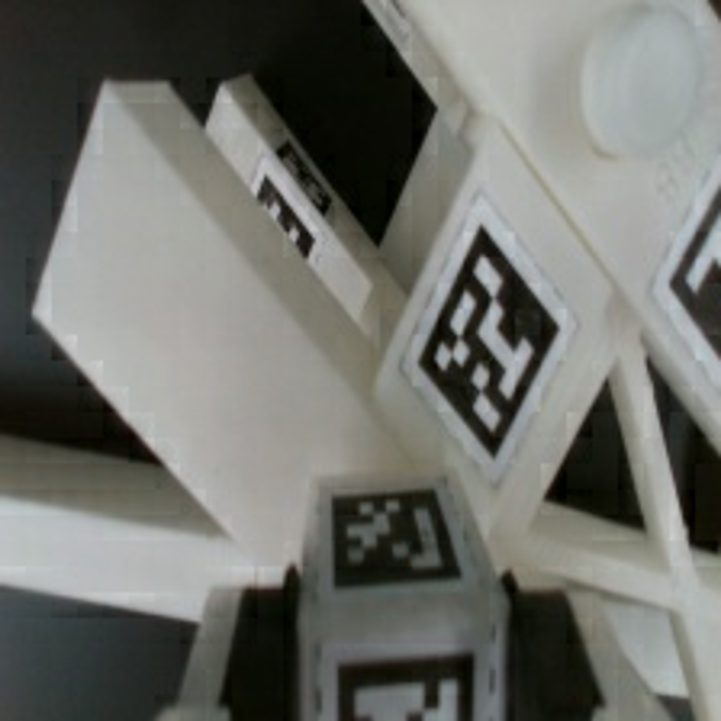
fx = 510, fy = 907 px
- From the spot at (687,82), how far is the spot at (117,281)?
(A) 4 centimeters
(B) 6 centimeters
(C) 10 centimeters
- C
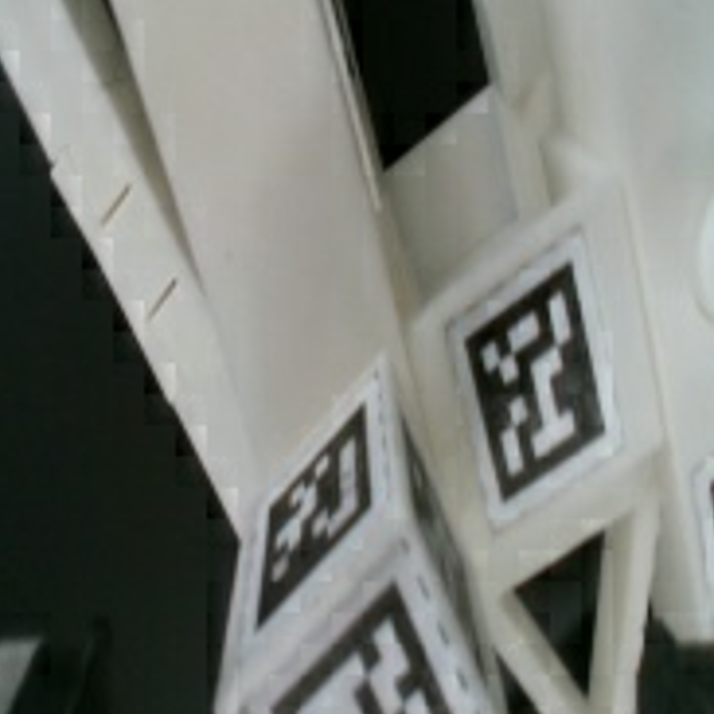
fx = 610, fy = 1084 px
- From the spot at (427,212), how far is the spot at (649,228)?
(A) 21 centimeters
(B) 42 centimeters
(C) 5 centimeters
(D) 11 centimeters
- D
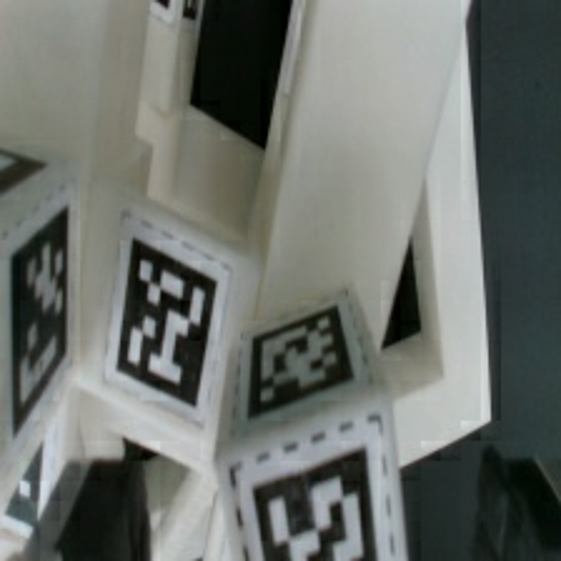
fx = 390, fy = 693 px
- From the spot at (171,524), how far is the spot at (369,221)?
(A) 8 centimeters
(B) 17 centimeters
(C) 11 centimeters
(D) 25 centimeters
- A
